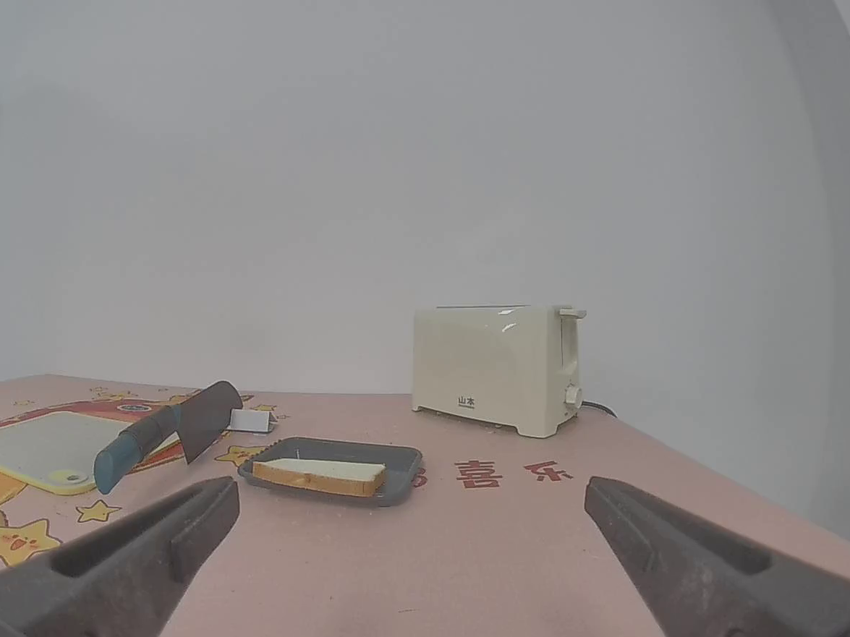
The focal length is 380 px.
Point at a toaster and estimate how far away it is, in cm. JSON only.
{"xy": [499, 364], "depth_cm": 46.0}
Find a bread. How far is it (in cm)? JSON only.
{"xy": [330, 476], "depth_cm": 27.2}
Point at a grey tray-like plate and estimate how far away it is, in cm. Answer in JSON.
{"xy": [403, 460], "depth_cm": 35.6}
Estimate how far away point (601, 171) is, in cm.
69.1
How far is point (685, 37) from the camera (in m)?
0.704
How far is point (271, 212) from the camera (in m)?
0.689
